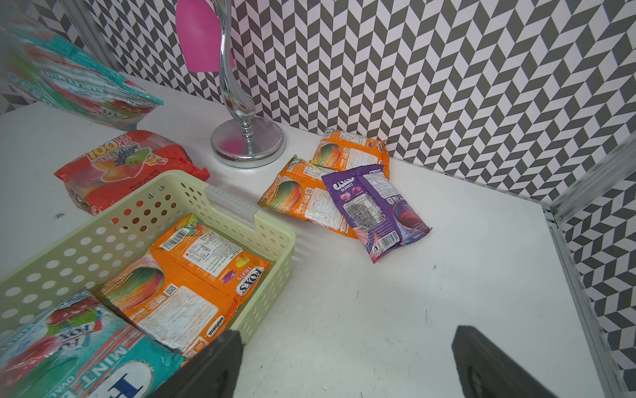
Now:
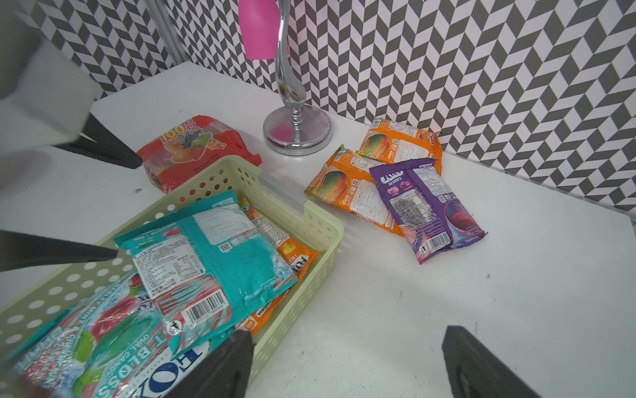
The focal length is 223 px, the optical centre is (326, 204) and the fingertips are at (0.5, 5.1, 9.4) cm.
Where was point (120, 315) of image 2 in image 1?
[34, 360]
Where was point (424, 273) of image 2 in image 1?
[378, 271]
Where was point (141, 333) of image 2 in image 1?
[63, 376]
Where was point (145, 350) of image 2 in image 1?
[69, 395]
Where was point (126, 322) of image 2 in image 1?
[43, 367]
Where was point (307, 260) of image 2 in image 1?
[262, 272]
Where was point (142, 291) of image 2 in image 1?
[65, 327]
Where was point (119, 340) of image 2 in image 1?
[33, 389]
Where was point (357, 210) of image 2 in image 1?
[312, 217]
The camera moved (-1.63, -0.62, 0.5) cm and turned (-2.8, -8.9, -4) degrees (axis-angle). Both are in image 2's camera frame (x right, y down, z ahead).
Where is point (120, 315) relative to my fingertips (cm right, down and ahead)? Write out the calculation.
Same point in image 1: (34, 360)
Lens distortion: small
Without the rotation = (34, 360) rotated by (2.8, 8.9, 4) degrees = (111, 306)
Parallax in x = 111 - 120 = -9 px, too small to triangulate
Depth by eye ≈ 22.5 cm
Right of the camera ≈ -21.0 cm
Down from the camera ≈ 10.5 cm
From the fingertips = (right, down, depth) - fingertips = (-21.0, 10.5, 22.5) - (0.5, 5.1, 9.4) = (-21.5, 5.4, 13.1) cm
Is that point where the fingertips would close? no
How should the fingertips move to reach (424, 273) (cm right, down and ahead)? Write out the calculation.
Same point in image 1: (378, 271)
Lens distortion: small, but non-square pixels can throw off triangulation
Depth by eye ≈ 31.8 cm
Right of the camera ≈ 13.9 cm
Down from the camera ≈ 9.1 cm
From the fingertips = (right, down, depth) - fingertips = (13.9, 9.1, 31.8) - (0.5, 5.1, 9.4) = (13.4, 4.0, 22.4) cm
Is that point where the fingertips would close? no
